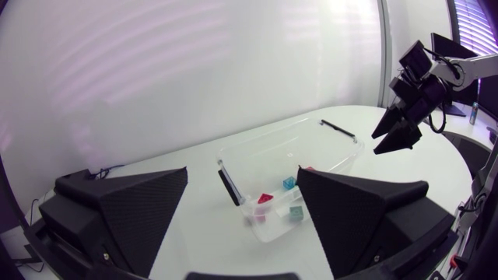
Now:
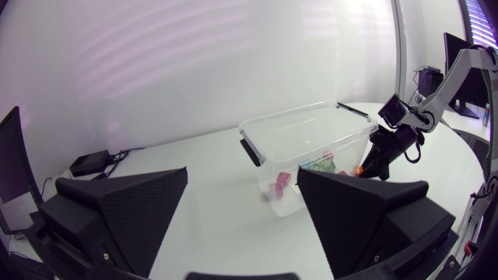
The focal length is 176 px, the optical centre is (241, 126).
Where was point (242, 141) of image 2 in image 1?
[220, 172]
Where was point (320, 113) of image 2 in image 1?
[303, 130]
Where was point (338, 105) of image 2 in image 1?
[321, 122]
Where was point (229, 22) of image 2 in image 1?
[205, 29]
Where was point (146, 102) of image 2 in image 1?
[122, 118]
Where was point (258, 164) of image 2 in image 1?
[236, 201]
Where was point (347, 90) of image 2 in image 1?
[329, 94]
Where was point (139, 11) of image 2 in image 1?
[110, 21]
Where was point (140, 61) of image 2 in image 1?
[113, 76]
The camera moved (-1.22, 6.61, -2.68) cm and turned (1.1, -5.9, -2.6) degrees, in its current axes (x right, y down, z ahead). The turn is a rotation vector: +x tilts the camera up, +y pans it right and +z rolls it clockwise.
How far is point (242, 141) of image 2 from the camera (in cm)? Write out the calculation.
Same point in image 1: (220, 172)
Lens distortion: small
Without the rotation = (220, 172) rotated by (-1.1, 5.9, 2.6) degrees = (236, 175)
Shift in y = 175 - 141 = 34 px
Pixels from centre = 175 - 126 = 49 px
Depth = (focal length × move down - pixels from centre × move ahead) / shift = (176 × 6.61 - 49 × (-2.68)) / 34 = (1163.36 - (-131.32)) / 34 = 1294.68 / 34 = 38.1 cm
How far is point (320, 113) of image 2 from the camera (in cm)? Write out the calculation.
Same point in image 1: (303, 130)
Lens distortion: too large to triangulate
Estimated depth ≈ 46.0 cm
